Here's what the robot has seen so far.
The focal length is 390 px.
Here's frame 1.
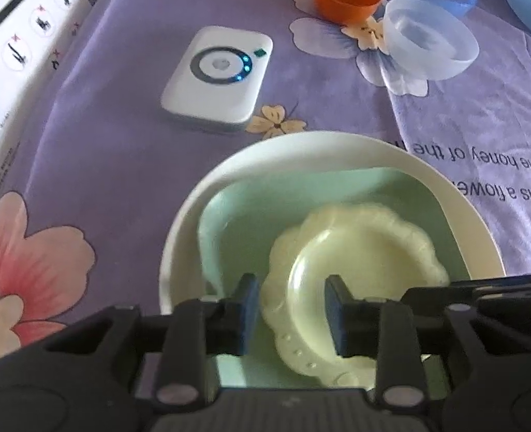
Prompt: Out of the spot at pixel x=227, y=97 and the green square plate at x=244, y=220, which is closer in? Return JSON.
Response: {"value": "green square plate at x=244, y=220"}

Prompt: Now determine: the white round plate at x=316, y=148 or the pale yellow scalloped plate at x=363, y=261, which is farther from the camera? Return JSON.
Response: {"value": "white round plate"}

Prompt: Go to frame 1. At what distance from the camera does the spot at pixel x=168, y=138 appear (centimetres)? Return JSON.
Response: {"value_cm": 23.6}

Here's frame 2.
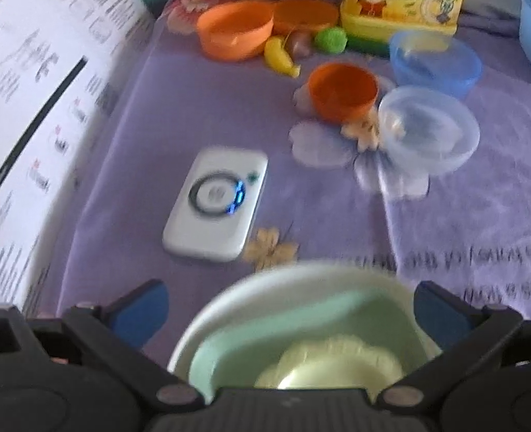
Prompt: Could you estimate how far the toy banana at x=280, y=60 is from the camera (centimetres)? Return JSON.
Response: {"value_cm": 39.2}

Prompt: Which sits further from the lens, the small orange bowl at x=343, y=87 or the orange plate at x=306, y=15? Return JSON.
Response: {"value": "orange plate"}

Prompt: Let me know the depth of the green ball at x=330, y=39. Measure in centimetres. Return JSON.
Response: {"value_cm": 40.5}

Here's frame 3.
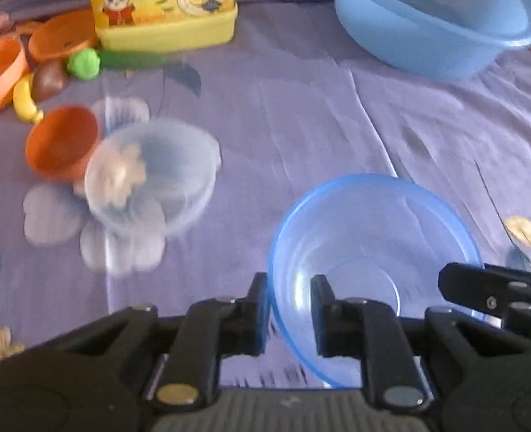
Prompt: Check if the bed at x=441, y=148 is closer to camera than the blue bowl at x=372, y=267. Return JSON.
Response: {"value": false}

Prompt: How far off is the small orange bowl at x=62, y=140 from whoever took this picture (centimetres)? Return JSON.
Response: {"value_cm": 27.9}

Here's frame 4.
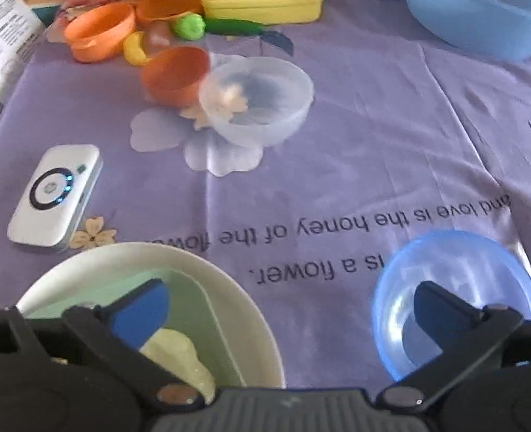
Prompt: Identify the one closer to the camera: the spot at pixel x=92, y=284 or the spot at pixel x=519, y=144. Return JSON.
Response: {"value": "spot at pixel x=92, y=284"}

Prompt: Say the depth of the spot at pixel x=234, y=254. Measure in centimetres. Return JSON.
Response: {"value_cm": 25.4}

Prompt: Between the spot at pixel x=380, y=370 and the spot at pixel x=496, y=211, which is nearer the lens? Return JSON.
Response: {"value": "spot at pixel x=380, y=370"}

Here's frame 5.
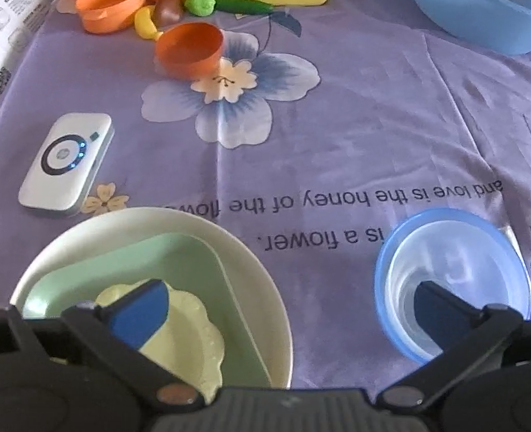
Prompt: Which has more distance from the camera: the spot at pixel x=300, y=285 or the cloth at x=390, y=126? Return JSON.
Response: {"value": "cloth at x=390, y=126"}

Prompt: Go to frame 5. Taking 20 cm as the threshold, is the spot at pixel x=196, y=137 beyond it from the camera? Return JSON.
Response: {"value": true}

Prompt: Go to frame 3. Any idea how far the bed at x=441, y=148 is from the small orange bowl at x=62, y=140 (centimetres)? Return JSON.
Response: {"value_cm": 33.0}

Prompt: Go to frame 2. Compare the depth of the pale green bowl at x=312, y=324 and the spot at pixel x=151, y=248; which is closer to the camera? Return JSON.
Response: {"value": "pale green bowl at x=312, y=324"}

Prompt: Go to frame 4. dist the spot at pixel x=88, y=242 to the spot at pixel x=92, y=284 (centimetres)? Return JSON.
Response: {"value_cm": 4.5}

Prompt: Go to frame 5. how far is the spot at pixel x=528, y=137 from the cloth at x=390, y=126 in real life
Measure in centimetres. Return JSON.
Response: {"value_cm": 15.9}

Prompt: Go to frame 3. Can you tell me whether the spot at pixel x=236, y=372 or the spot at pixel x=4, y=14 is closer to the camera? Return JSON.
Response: {"value": "spot at pixel x=236, y=372"}

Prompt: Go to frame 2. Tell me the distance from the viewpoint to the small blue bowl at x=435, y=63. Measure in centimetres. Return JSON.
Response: {"value_cm": 40.8}

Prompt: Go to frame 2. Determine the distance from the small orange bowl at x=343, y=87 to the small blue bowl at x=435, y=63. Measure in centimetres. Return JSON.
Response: {"value_cm": 15.9}

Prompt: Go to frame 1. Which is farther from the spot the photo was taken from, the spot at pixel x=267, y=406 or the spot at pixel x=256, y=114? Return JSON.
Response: {"value": "spot at pixel x=256, y=114"}

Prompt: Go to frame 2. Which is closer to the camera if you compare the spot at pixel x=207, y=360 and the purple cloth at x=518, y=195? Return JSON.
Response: {"value": "spot at pixel x=207, y=360"}

